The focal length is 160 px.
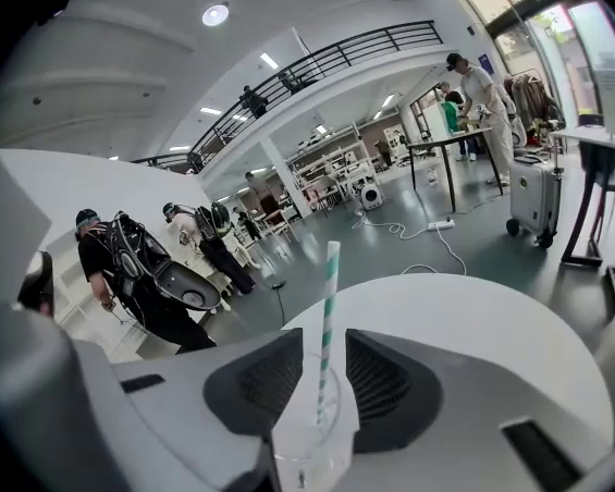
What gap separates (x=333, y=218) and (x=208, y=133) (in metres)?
4.606

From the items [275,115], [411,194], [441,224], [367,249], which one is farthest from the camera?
[275,115]

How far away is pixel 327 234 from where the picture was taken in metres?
2.692

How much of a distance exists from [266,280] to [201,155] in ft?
16.539

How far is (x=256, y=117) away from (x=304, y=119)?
1266 millimetres

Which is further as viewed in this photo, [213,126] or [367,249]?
[213,126]

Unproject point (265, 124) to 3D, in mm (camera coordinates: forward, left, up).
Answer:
(3546, 1099, 2996)

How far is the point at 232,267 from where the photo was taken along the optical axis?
7.388 feet

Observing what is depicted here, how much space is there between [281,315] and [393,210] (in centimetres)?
198.5

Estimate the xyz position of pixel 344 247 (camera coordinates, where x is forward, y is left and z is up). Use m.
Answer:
(1.984, -0.455, -0.018)

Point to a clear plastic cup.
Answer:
(304, 430)

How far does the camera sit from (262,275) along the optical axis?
8.693 ft

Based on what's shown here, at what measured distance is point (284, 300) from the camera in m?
1.707

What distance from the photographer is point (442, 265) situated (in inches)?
37.00

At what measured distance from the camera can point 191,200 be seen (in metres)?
2.687

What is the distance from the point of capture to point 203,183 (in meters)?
4.750

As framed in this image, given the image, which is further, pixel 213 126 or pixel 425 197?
pixel 213 126

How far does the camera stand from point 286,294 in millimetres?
1798

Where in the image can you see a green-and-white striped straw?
(329, 306)
